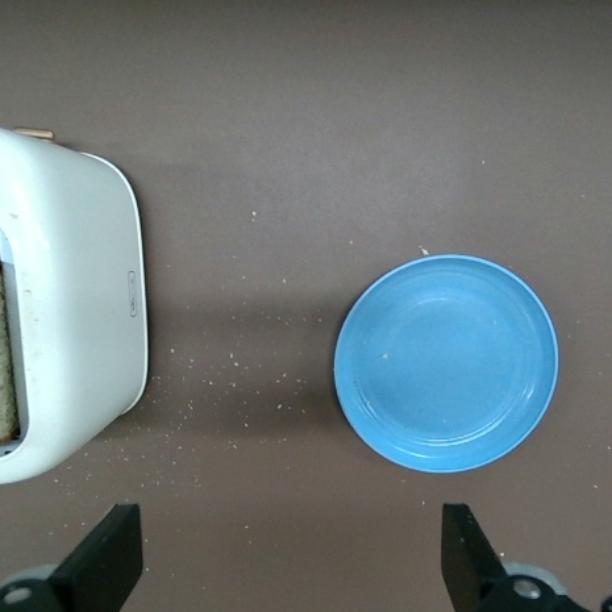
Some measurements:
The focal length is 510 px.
The physical width of the blue plate comes out to 19.9 centimetres.
From where the picture was taken, the blue plate is about 46.5 centimetres away.
